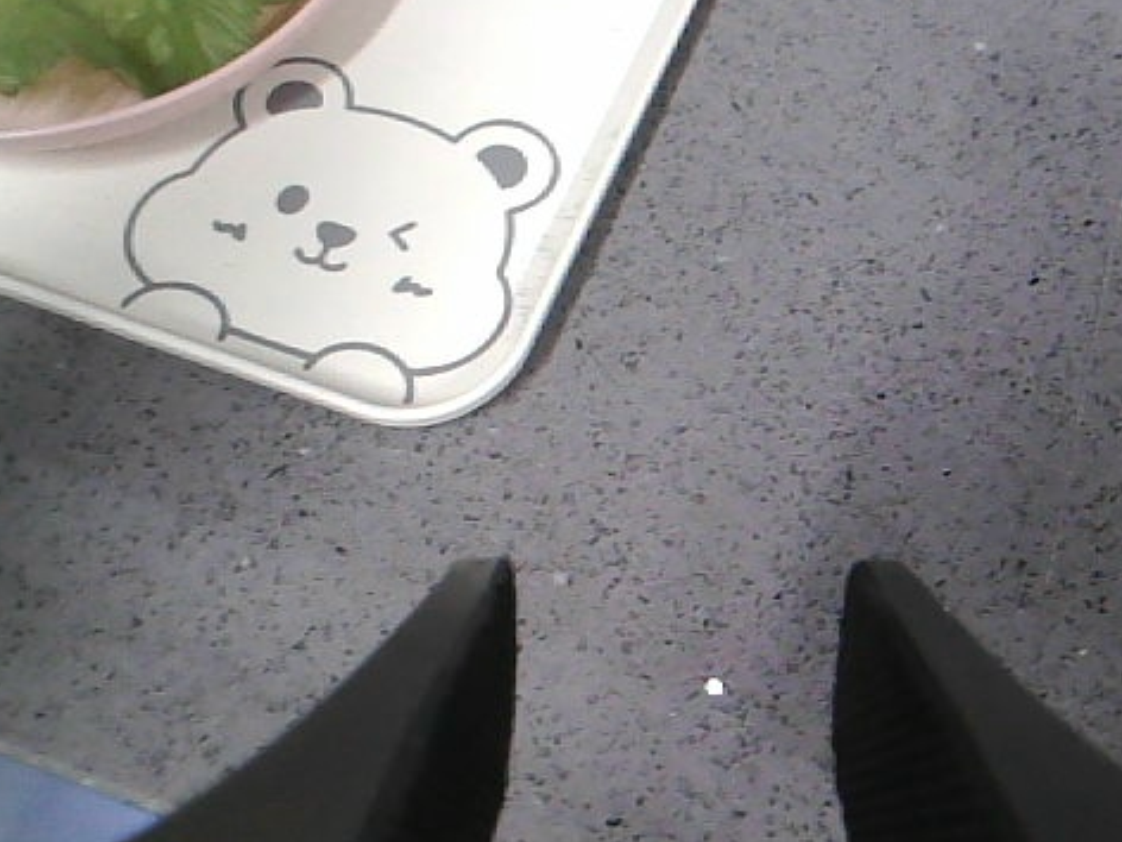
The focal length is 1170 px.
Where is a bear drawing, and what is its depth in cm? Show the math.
Position in the image: (338, 229)
Edges: (178, 174), (505, 275)
Size in the image = sqrt((505 - 178)^2 + (275 - 174)^2) = 342 px
Actual size ≈ 10.4 cm
Depth = focal length * actual size / size in the image = 1170 * 10.4 / 342 = 35.6 cm
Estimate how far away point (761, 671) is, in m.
0.288
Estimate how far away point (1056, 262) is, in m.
0.354
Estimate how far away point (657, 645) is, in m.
0.289
